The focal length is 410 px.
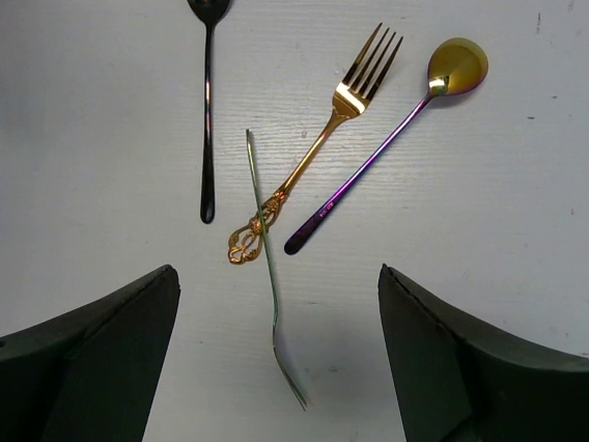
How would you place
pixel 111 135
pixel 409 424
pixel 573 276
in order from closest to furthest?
pixel 409 424
pixel 573 276
pixel 111 135

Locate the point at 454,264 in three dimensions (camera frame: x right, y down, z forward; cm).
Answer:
(11.8, 3.2, 29.7)

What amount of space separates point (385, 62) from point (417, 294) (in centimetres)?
23.9

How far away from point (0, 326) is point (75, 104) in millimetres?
197

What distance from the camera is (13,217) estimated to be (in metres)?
0.338

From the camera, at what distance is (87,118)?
13.09 inches

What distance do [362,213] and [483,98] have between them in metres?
0.122

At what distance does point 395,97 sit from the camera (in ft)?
0.998

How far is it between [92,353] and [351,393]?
0.839 feet

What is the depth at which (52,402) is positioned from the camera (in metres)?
0.071

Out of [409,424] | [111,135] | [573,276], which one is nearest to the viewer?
[409,424]

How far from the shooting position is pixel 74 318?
9.4 centimetres

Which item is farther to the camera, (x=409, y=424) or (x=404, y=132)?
(x=404, y=132)

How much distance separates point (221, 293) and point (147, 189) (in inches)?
4.01

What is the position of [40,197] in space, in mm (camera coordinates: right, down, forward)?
(-211, -19, 336)

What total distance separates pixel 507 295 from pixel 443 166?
10.5 cm

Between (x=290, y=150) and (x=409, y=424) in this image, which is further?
(x=290, y=150)

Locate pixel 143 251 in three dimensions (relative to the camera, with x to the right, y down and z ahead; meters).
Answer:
(-0.121, 0.025, 0.325)

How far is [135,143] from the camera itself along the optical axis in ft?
1.074

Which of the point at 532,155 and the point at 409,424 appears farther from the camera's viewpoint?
the point at 532,155

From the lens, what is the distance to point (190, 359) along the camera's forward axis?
0.318 metres

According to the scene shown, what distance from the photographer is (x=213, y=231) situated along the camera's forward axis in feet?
1.044

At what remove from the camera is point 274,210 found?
0.311 metres
